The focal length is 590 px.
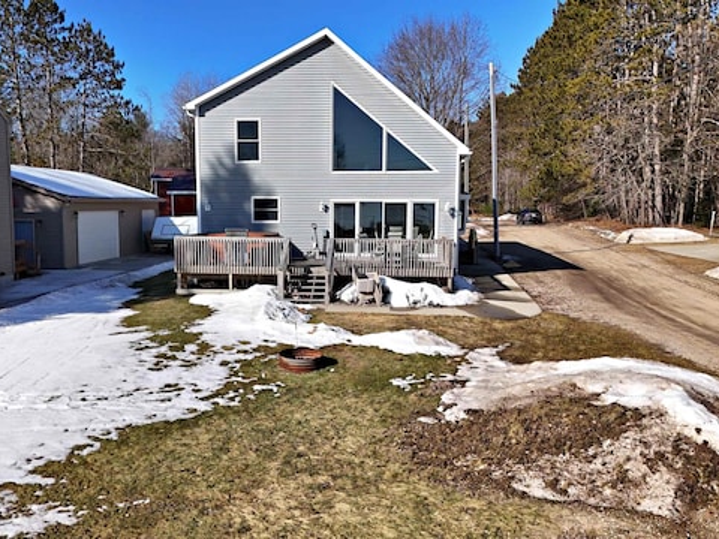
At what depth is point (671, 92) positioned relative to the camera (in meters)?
33.6

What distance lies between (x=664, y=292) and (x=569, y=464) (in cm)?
1389

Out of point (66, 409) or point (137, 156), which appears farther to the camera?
point (137, 156)

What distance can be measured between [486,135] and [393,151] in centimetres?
3887

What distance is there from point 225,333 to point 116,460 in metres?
5.88

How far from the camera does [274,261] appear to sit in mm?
16180

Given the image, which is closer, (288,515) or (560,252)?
(288,515)

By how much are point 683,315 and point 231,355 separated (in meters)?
11.2

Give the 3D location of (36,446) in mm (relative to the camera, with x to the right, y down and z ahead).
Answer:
(-3633, 1998, 6441)

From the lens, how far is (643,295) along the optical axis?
17.6m

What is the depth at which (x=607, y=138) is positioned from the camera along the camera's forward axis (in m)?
37.1

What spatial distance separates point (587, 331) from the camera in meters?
12.9

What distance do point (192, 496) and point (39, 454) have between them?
2069 millimetres

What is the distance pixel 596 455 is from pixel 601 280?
49.1 feet

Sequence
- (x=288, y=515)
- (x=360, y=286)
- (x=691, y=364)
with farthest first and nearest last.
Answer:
(x=360, y=286) → (x=691, y=364) → (x=288, y=515)

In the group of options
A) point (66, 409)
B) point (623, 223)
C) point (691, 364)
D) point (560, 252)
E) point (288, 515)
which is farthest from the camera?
point (623, 223)

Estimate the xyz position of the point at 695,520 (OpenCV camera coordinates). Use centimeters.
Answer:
(284, 213, 520)

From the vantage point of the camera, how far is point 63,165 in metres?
40.3

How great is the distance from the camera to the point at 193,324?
12.8 meters

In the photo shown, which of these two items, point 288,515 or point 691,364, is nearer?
point 288,515

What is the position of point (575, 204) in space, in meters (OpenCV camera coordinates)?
(17.76, -5.37, 49.99)

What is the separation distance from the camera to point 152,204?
95.6 feet

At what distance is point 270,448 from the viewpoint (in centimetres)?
667
